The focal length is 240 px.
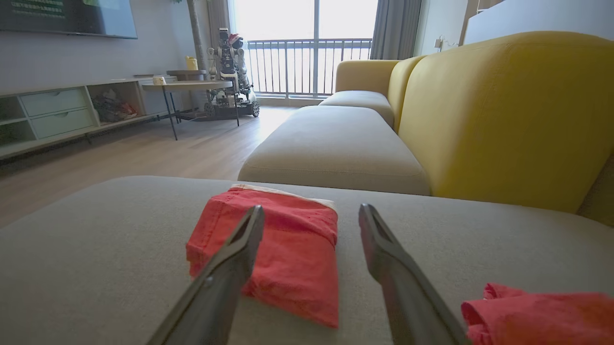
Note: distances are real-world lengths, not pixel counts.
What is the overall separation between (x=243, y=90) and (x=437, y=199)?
9.989 feet

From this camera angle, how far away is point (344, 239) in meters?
0.316

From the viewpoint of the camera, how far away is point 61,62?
185.9cm

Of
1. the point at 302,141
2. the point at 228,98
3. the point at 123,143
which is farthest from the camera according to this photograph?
the point at 228,98

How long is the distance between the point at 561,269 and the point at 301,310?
32.6cm

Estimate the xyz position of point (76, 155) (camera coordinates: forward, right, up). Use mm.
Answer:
(1798, -1819, 288)

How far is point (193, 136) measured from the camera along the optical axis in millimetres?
2261

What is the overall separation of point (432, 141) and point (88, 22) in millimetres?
2942

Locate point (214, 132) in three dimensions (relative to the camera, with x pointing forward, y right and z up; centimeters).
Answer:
(240.1, -94.3, 61.1)

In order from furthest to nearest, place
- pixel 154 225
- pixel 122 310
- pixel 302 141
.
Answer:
pixel 302 141 > pixel 154 225 > pixel 122 310

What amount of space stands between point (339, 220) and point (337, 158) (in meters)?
0.368

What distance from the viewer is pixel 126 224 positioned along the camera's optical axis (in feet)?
1.164

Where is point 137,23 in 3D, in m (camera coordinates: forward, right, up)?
(2.481, -1.854, 1.845)

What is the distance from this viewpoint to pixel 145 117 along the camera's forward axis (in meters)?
2.312

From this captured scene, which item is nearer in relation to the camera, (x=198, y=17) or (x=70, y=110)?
(x=70, y=110)

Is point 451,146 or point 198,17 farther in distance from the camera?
point 198,17

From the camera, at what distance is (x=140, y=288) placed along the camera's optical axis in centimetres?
25.2

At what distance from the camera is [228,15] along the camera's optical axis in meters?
3.518

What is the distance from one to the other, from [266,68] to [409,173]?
156.62 inches

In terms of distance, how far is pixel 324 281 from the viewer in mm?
218

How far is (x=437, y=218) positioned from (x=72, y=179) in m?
1.965

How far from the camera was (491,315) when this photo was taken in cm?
18.3
